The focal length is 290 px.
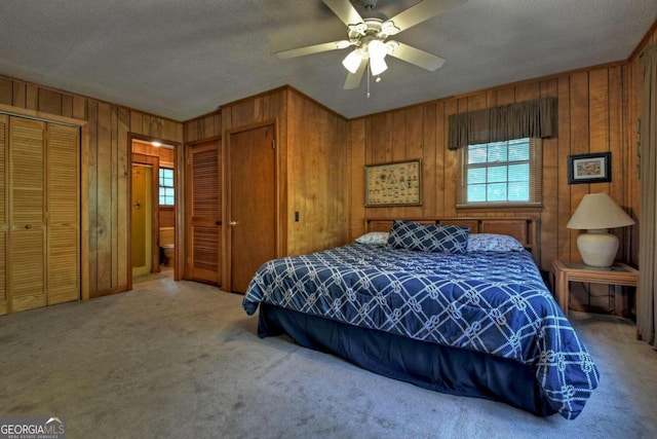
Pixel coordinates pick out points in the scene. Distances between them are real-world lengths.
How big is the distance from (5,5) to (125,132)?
6.61ft

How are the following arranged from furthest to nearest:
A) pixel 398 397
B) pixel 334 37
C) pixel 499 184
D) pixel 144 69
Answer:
pixel 499 184
pixel 144 69
pixel 334 37
pixel 398 397

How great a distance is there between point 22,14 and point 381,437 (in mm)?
3586

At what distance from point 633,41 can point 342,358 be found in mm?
3599

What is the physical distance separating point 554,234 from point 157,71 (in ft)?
14.9

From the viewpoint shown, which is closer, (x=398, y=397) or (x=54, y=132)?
(x=398, y=397)

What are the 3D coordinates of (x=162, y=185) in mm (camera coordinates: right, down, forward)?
(-3576, -731, 6230)

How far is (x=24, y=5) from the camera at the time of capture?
2.01 meters

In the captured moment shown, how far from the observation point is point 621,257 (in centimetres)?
286

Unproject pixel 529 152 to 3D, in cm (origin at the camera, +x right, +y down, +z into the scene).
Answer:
(227, -76, 327)

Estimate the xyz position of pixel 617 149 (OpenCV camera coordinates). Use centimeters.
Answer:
(287, -69, 287)

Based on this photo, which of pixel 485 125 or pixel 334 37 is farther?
pixel 485 125

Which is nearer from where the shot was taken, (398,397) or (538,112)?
(398,397)

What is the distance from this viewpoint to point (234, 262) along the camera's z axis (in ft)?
12.5

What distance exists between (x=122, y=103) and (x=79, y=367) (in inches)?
128

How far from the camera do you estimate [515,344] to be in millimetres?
1443

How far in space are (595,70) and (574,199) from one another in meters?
1.32

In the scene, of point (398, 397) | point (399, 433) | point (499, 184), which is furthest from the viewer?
point (499, 184)

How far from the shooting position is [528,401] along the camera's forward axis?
148 centimetres

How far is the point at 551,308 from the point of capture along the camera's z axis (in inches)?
55.8

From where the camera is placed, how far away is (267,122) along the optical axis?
3.47m

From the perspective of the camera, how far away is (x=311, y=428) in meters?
1.40

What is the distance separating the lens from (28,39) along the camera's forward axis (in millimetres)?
2387
